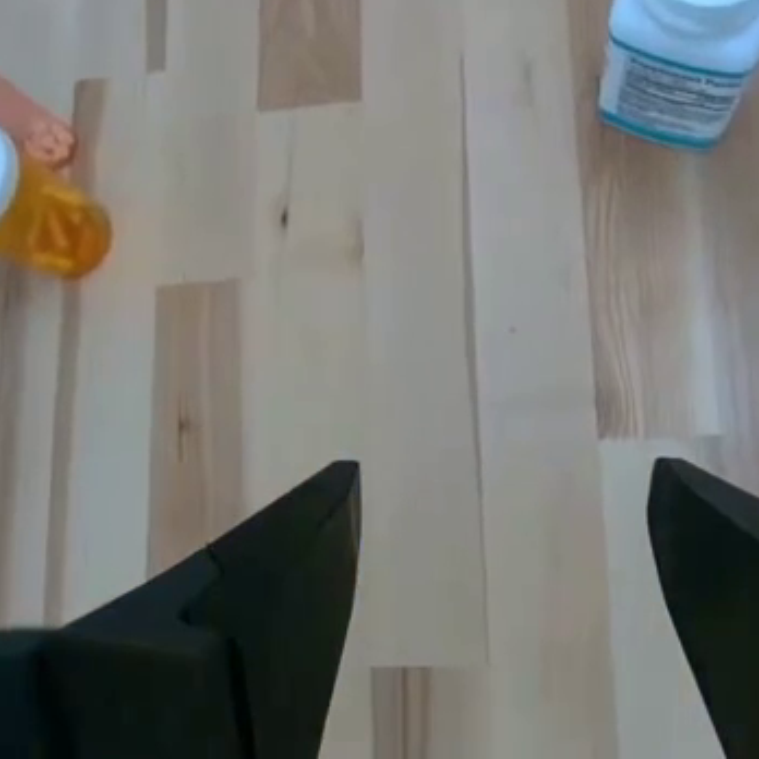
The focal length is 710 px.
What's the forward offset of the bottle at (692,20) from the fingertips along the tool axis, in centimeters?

13.1 centimeters

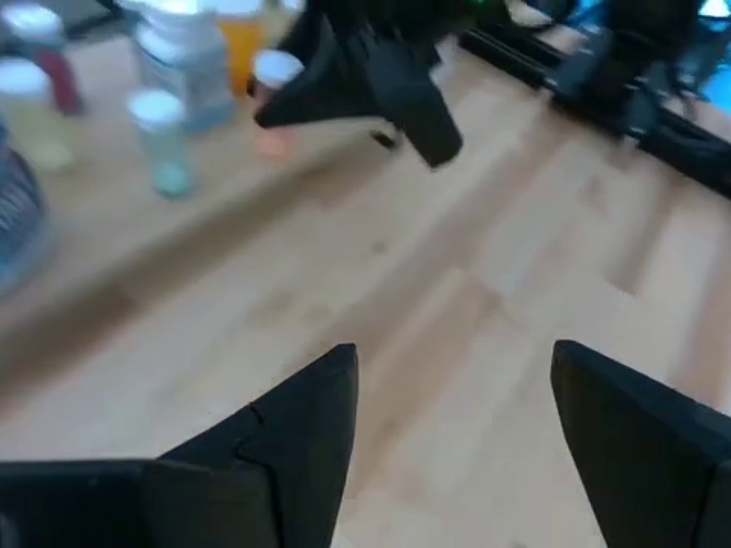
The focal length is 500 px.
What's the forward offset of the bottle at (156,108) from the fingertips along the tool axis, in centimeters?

19.1 centimeters

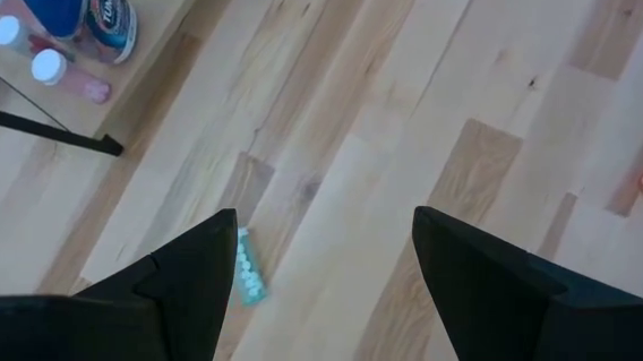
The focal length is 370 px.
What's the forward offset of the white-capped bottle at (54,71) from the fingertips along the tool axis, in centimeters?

19.3 centimeters

